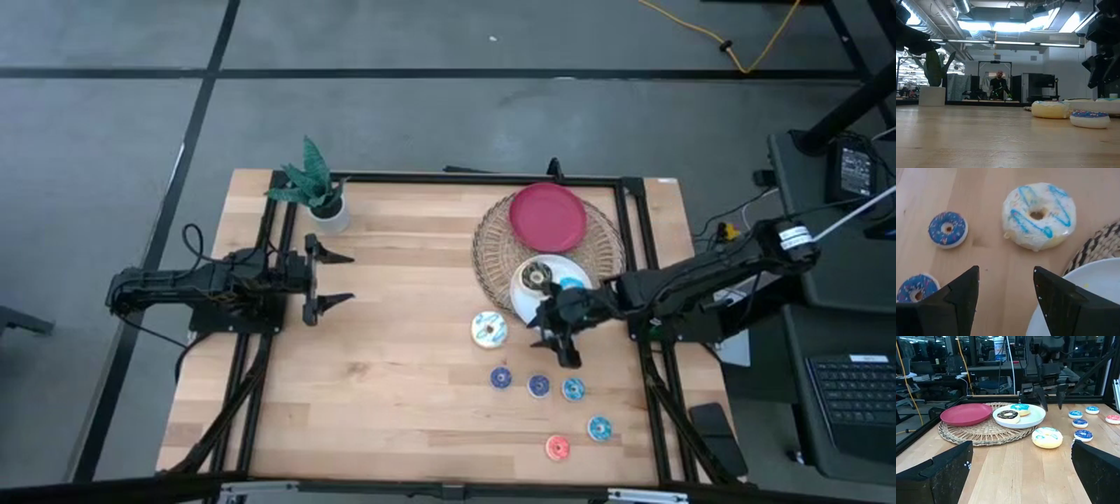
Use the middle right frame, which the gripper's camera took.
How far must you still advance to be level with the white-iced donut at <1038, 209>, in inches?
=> 3.2 in
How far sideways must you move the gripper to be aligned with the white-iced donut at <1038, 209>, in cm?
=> 4.2 cm right
